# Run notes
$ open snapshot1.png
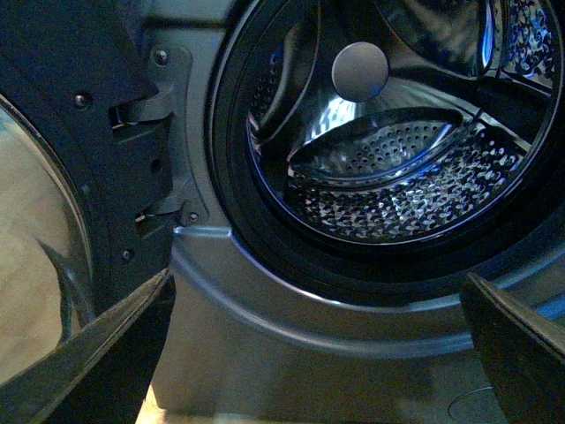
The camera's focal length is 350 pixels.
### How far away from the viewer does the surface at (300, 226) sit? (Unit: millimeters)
433mm

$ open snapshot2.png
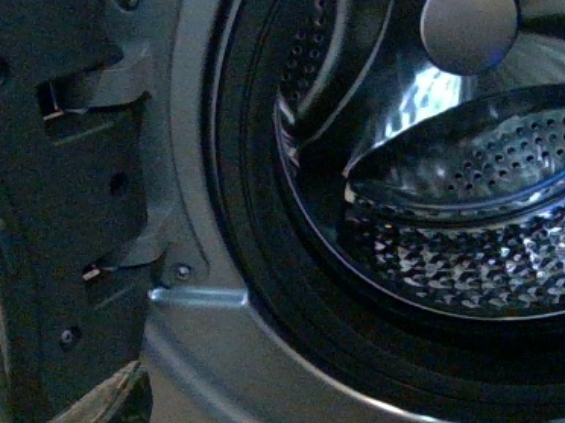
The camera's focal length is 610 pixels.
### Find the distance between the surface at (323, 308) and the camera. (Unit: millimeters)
368mm

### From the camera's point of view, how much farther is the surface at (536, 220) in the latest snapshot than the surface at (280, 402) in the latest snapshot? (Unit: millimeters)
333mm

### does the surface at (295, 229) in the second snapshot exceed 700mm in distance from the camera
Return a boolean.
False

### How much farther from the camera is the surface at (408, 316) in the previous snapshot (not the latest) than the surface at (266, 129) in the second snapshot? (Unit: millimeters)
92mm

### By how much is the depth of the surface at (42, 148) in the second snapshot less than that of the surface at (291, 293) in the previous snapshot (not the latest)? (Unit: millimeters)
149mm

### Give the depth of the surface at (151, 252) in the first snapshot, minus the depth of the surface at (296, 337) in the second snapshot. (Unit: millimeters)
-66mm

